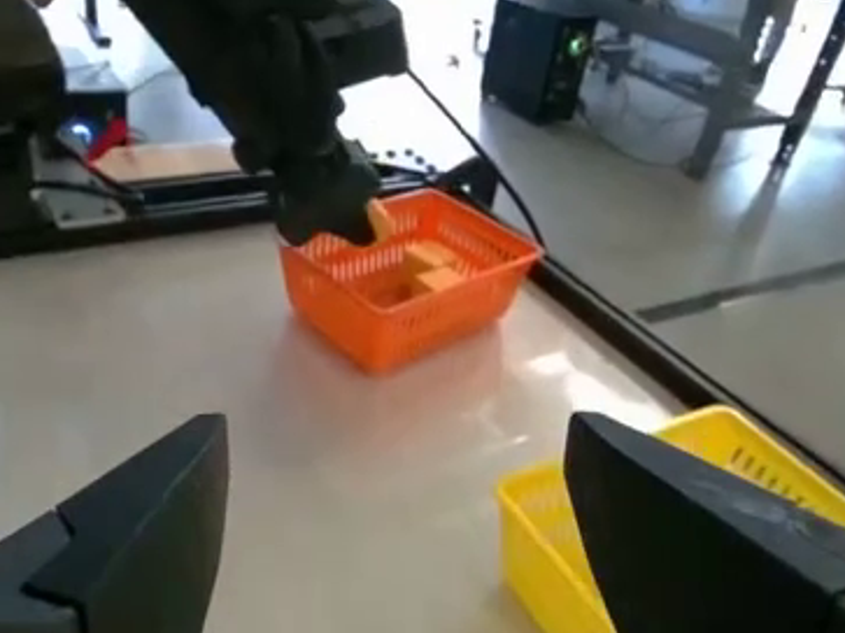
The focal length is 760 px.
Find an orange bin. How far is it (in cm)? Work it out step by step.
Position in the image: (408, 273)
Edges: (300, 323), (510, 228)
Size in the image = √((510 - 300)² + (323 - 228)²) = 230 px
Actual size ≈ 16.4 cm
Depth = focal length · actual size / size in the image = 760 · 16.4 / 230 = 54.2 cm
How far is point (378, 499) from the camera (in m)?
0.389
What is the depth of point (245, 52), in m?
0.361
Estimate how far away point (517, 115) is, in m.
3.466
